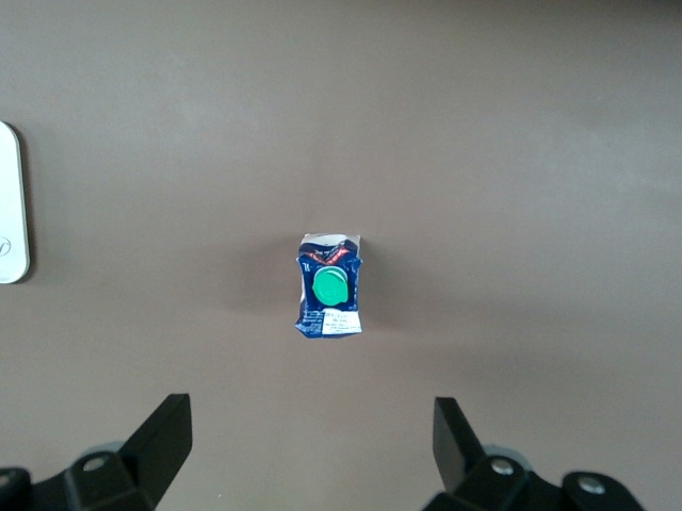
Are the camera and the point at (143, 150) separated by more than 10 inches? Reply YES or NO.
YES
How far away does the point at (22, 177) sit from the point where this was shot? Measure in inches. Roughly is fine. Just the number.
22
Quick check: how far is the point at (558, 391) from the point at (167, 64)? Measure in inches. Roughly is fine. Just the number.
27
